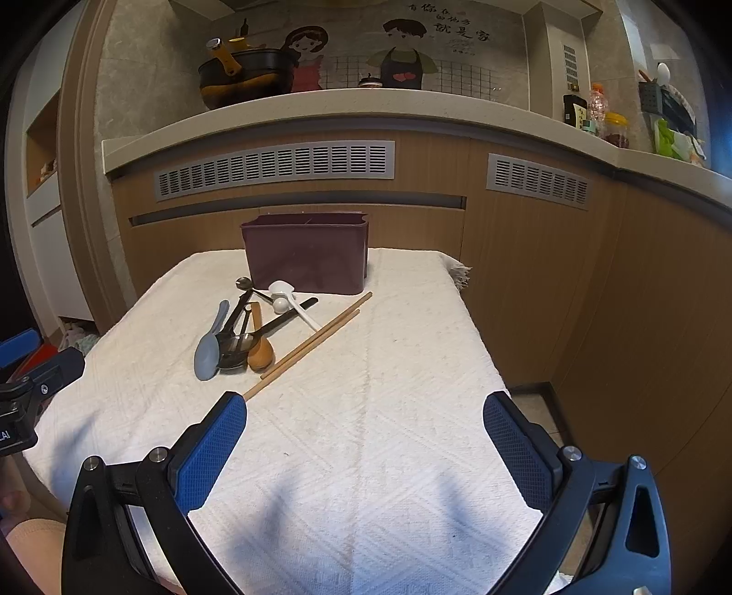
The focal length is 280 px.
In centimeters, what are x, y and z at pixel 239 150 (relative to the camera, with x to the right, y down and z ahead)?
(-26.3, -33.8, 48.3)

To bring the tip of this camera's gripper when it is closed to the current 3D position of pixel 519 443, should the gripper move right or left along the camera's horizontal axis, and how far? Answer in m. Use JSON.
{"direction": "right", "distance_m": 0.049}

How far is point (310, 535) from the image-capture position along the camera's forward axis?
0.445ft

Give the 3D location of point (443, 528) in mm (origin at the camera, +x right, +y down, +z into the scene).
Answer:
(51, 143, 138)

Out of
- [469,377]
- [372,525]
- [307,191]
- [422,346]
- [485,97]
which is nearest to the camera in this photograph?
[372,525]

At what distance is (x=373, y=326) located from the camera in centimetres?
33.8

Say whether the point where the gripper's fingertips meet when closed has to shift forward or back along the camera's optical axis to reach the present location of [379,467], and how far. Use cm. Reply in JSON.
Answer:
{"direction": "forward", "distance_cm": 5.4}

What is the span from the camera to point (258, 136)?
469 millimetres

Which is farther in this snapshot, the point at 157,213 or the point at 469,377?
the point at 157,213

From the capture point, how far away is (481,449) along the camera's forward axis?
19.0 cm

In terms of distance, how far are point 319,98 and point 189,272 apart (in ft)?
1.370

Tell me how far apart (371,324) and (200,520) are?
0.909 ft

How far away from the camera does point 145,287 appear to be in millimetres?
670

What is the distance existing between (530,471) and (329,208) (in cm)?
56.4

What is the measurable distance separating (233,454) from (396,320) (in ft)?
0.790

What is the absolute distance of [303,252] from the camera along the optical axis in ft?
1.241

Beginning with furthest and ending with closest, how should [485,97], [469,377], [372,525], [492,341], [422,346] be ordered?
[485,97], [492,341], [422,346], [469,377], [372,525]

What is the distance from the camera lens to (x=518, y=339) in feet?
2.256

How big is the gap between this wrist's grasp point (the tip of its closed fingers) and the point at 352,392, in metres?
0.127

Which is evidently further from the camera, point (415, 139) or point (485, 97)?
point (485, 97)

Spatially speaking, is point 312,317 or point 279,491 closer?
point 279,491

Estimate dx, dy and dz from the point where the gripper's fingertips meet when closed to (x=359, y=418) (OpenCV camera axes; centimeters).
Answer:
(-0.5, 5.4, 9.4)

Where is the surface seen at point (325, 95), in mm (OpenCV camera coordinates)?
(-73, -398, 407)

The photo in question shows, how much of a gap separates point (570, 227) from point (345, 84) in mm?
919

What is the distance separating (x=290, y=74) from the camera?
607mm

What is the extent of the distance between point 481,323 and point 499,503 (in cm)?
56.4

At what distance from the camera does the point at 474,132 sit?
0.445m
